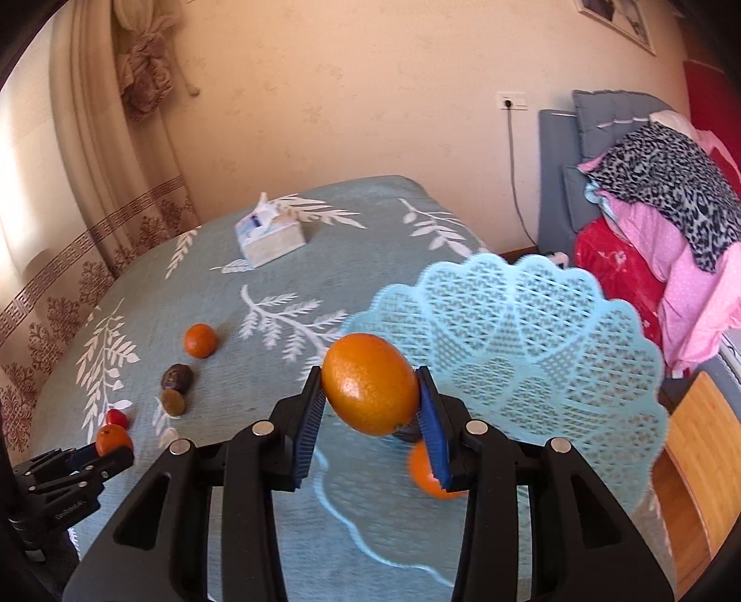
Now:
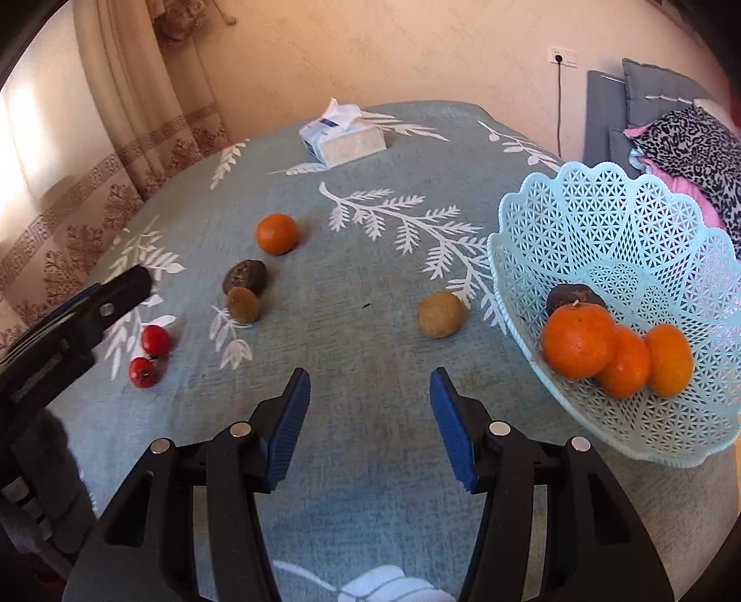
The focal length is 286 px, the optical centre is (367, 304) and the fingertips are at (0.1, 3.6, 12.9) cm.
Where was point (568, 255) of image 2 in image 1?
[431, 359]
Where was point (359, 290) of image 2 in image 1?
[249, 395]
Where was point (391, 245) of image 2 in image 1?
[280, 355]
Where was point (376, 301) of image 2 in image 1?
[258, 406]
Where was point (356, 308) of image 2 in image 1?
[245, 411]
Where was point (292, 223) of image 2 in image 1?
[211, 332]
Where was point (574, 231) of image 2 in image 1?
[440, 333]
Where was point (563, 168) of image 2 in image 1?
[430, 271]
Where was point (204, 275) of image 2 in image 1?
[152, 369]
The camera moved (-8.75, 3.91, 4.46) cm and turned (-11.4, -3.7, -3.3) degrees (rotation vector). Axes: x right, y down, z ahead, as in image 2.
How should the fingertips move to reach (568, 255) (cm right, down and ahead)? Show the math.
Same point in image 1: (431, 359)
Lens distortion: too large to triangulate
Depth ≈ 17.1 cm
Right of the camera ≈ 14.9 cm
Down from the camera ≈ -3.6 cm
Offset = (right, down, depth) - fingertips = (14.9, -3.6, 17.1) - (0.1, 3.6, 12.9) = (14.8, -7.2, 4.2) cm
Between the fingers? no
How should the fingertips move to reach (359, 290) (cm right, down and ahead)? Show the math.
Same point in image 1: (249, 395)
Lens distortion: too large to triangulate
Depth ≈ 20.5 cm
Right of the camera = (x - centre x) × depth / focal length = (359 - 367) × 20.5 / 286 = -0.6 cm
Down from the camera = (y - centre y) × depth / focal length = (290 - 304) × 20.5 / 286 = -1.0 cm
Offset = (right, down, depth) - fingertips = (-0.6, -1.0, 20.5) - (0.1, 3.6, 12.9) = (-0.7, -4.6, 7.6) cm
Between the fingers? no
